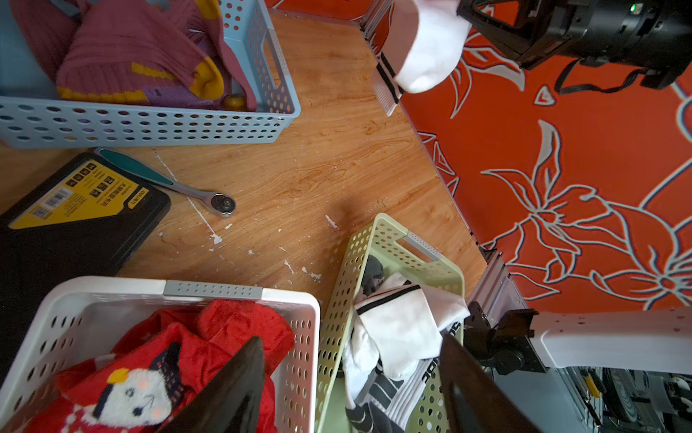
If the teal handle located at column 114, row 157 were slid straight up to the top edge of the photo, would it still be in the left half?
Yes
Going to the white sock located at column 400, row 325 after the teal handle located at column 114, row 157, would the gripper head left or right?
Right
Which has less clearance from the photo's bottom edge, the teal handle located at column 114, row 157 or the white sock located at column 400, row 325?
The white sock
